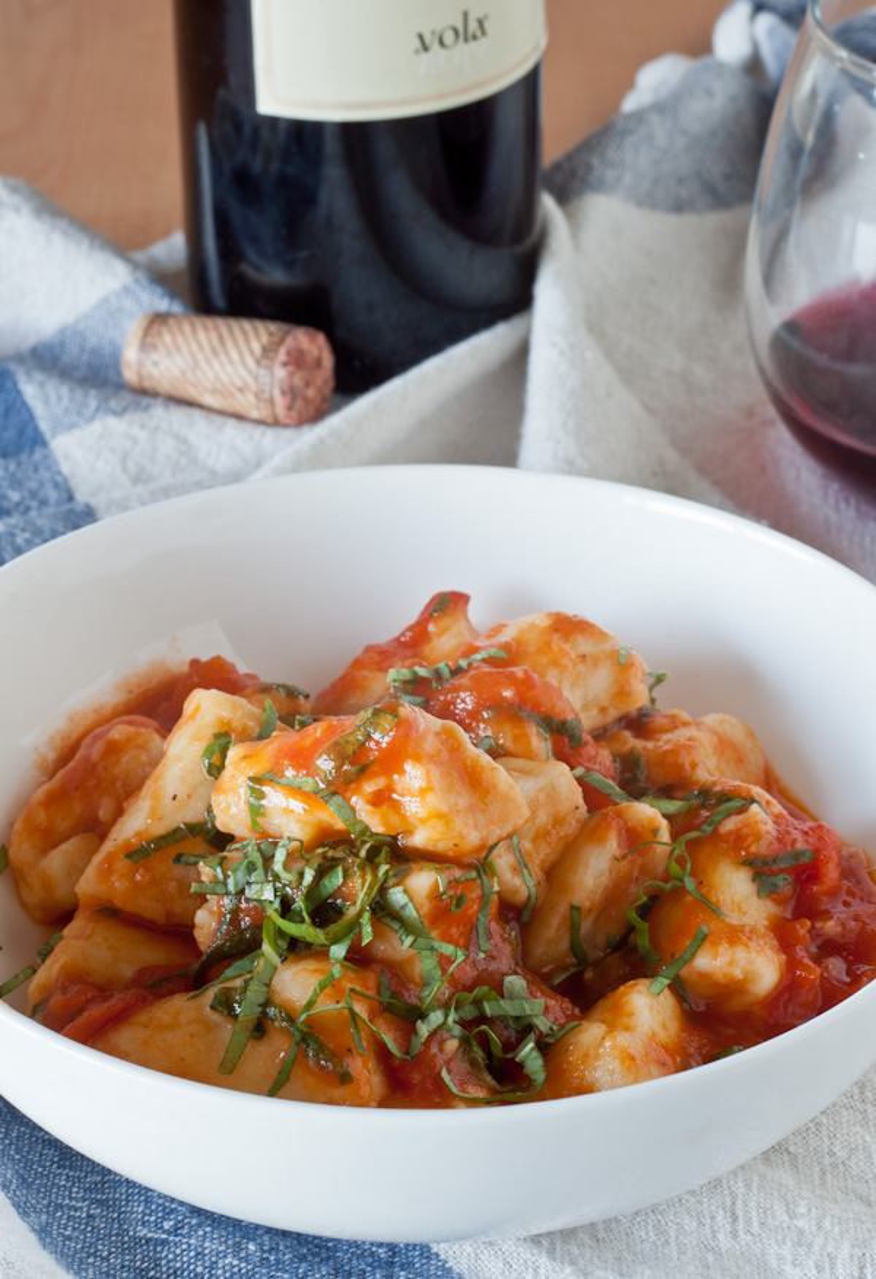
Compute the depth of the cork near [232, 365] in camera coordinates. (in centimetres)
46.3 cm from the camera.
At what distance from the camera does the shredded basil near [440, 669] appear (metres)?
0.362 m or so.
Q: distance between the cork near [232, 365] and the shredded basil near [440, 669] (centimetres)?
Straight line: 12.5 cm.
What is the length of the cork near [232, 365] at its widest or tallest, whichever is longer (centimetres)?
Around 4.3 cm, longest side.
